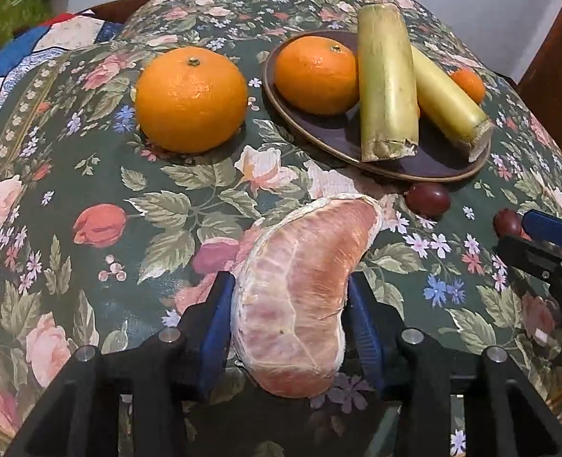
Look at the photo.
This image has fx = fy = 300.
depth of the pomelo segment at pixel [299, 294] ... 103 mm
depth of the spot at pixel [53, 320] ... 101 mm
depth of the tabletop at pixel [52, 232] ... 118 mm
